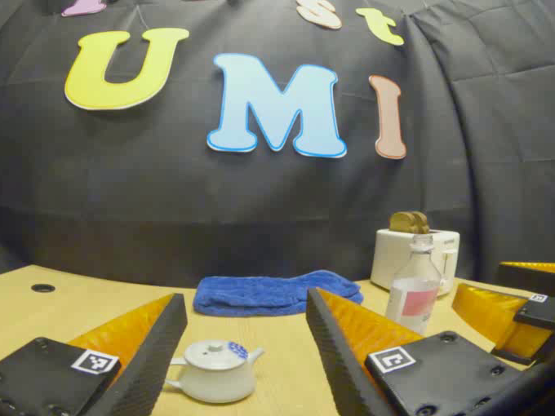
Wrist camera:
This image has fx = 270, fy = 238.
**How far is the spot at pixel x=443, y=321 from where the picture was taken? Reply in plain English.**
Around 15 in.

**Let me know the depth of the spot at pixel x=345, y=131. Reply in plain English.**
The spot at pixel x=345, y=131 sits about 27 in away.

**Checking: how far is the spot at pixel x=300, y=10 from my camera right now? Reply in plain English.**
27 in or so.

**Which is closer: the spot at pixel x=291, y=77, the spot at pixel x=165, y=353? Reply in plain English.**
The spot at pixel x=165, y=353 is in front.

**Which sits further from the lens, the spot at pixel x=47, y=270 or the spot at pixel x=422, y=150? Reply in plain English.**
The spot at pixel x=422, y=150 is the farther one.

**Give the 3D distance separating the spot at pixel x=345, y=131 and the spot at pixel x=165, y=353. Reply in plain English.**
approx 28 in

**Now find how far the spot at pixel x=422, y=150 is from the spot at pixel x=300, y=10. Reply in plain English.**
Estimated: 28 in.

